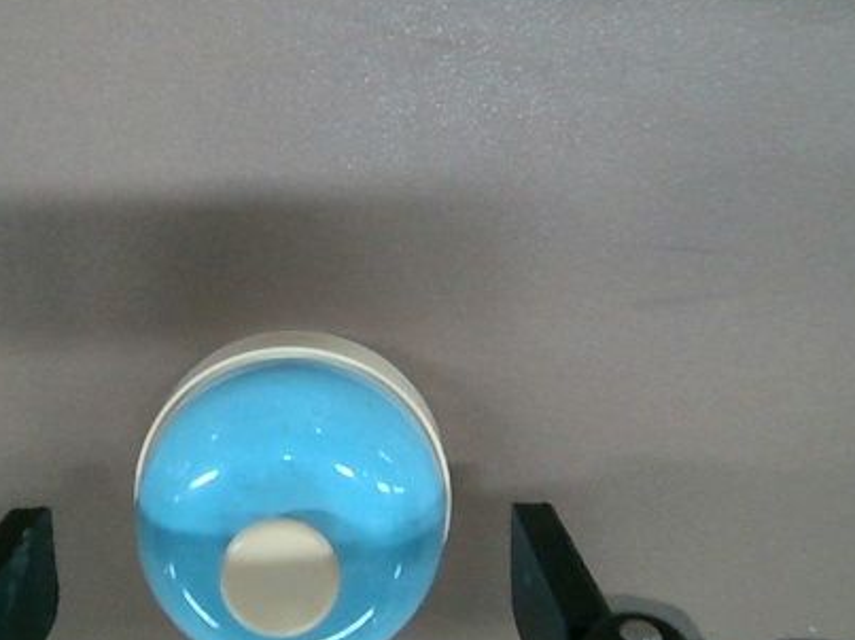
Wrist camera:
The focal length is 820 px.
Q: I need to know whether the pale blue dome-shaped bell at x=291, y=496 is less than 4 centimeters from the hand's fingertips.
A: yes
